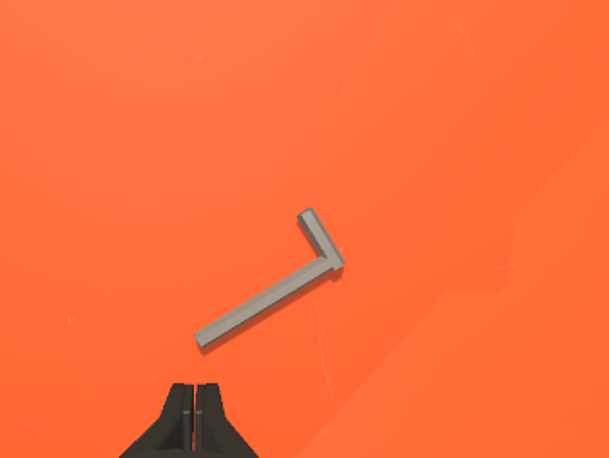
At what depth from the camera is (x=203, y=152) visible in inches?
6.49

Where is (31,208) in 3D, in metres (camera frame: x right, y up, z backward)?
(-0.083, 0.006, -0.159)

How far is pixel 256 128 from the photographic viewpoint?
0.166 meters

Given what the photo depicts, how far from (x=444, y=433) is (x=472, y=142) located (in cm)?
9.5

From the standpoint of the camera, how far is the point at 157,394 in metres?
0.174

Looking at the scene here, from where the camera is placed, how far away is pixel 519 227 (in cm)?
18.2

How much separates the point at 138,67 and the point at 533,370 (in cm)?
15.6

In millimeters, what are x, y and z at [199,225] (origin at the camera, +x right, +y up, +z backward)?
(-32, 1, -168)

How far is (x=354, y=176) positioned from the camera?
173 mm

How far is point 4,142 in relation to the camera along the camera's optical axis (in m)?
0.156

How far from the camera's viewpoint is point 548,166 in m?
0.181

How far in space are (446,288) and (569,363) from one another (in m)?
0.049

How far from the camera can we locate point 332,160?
171 millimetres
